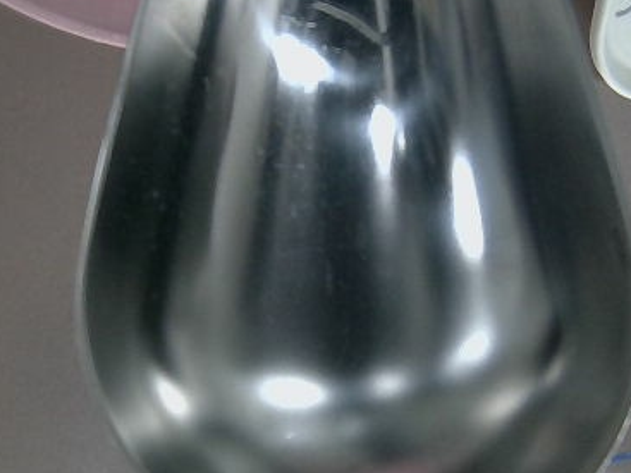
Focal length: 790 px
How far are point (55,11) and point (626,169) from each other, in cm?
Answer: 27.7
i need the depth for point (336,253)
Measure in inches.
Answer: 3.5
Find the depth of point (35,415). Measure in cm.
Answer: 39.5
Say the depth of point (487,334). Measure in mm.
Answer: 93
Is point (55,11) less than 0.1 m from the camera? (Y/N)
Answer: N.
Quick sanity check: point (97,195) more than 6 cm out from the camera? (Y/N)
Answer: Y.
